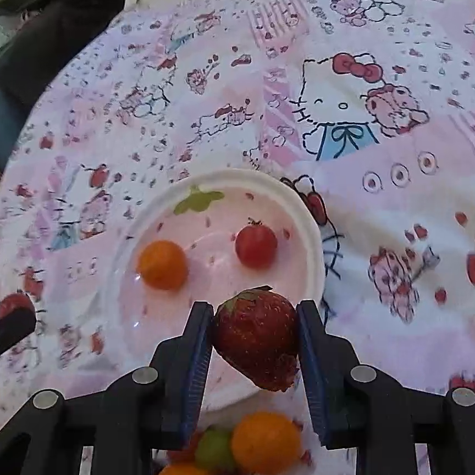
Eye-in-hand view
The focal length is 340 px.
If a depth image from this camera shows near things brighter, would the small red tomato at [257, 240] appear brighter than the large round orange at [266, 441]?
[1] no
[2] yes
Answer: [1] no
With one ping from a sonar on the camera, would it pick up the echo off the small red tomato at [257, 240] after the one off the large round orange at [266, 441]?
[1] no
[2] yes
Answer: [2] yes
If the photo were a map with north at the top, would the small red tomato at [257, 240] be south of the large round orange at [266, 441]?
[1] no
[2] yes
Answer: [1] no
